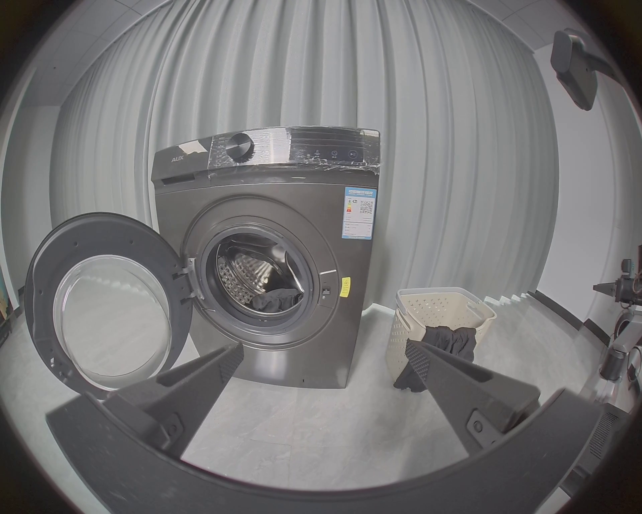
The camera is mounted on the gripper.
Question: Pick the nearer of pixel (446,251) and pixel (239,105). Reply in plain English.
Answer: Pixel (239,105) is nearer.

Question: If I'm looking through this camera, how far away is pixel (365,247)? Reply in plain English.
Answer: Pixel (365,247) sits about 39.3 cm away.

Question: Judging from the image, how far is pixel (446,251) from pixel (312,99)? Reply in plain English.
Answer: 120.2 cm

